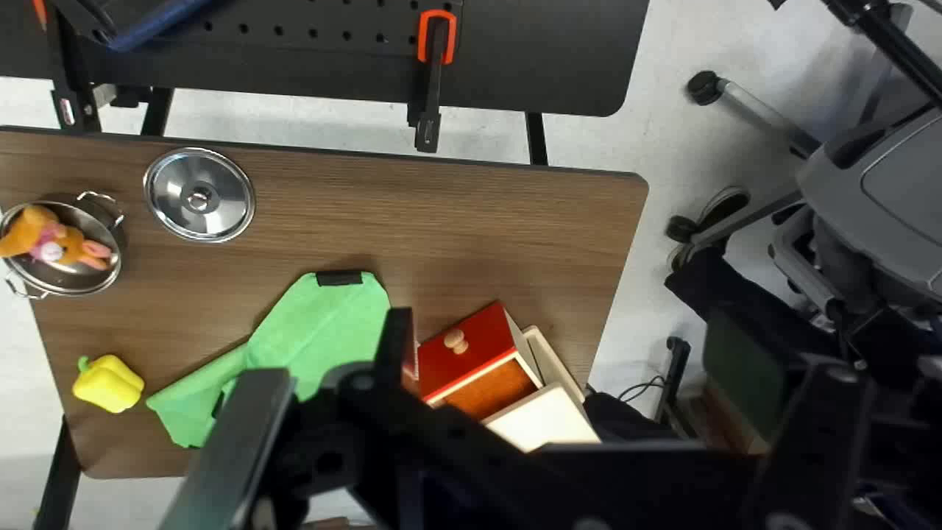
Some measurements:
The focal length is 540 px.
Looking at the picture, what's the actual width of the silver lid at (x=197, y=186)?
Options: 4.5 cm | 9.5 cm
9.5 cm
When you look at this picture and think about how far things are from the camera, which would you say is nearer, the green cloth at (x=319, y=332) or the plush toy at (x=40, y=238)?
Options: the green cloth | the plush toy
the plush toy
